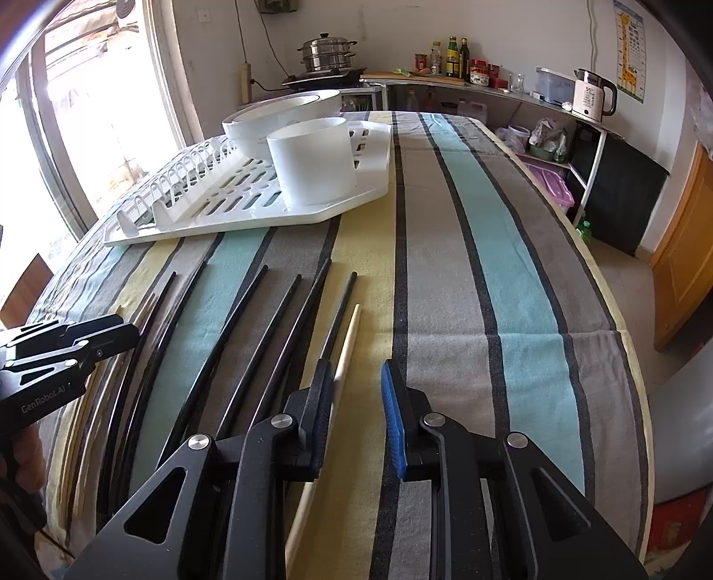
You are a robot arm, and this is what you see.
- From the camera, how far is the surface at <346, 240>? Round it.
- roughly 19 cm
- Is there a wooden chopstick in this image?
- yes
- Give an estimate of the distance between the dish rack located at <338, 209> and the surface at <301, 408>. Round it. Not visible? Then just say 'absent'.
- roughly 15 cm
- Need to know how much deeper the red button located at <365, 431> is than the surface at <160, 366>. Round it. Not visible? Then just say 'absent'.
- absent
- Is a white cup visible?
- yes
